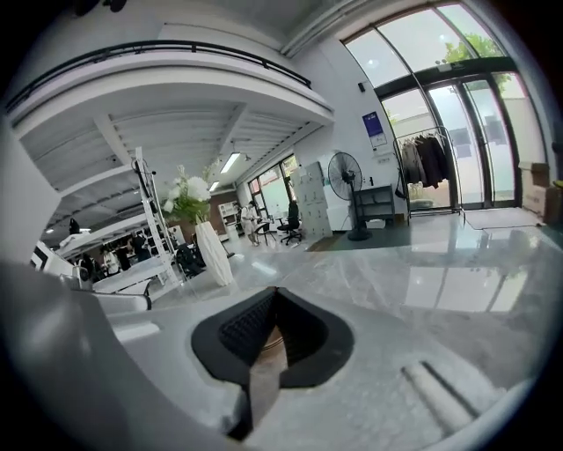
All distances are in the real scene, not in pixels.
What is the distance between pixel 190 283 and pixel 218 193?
5430mm

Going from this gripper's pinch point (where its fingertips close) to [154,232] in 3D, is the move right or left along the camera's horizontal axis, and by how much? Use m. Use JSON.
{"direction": "left", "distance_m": 0.941}

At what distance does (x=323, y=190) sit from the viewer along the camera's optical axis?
9.238 ft

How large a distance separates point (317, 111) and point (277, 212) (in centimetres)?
343.3

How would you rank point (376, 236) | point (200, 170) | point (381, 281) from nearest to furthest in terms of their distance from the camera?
point (381, 281), point (376, 236), point (200, 170)

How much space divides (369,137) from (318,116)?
1.108 metres

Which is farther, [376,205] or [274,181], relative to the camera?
[274,181]

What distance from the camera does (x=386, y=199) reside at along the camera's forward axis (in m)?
2.109

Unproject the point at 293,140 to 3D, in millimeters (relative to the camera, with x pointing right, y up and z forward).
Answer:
(426, 2297, 3366)

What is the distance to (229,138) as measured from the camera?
2.294 meters

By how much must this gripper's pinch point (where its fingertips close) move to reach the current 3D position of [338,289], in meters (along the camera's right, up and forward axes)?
(0.135, -0.089, 0.147)

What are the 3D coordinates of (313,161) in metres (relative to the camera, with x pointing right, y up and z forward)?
(0.910, 1.569, 3.184)

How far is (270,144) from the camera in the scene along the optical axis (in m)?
3.675

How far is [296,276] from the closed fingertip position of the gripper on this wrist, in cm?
27.3

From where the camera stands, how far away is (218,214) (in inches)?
205.54

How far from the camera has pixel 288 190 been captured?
15.067 feet

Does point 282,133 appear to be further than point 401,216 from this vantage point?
Yes

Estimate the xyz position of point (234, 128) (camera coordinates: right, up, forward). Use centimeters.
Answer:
(-77.7, 168.3, 201.9)

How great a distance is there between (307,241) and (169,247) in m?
2.974

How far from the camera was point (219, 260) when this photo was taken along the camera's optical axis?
386 mm

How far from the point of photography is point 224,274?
395 mm

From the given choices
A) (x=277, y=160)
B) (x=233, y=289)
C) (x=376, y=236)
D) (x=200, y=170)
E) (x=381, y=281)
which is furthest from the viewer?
(x=277, y=160)

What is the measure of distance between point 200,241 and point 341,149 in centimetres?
321.0

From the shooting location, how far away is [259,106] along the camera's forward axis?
1.586m

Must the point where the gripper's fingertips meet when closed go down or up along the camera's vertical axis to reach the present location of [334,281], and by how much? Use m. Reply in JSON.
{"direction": "down", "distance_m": 0.084}

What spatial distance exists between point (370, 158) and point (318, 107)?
143.8cm

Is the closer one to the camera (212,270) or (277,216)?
(212,270)
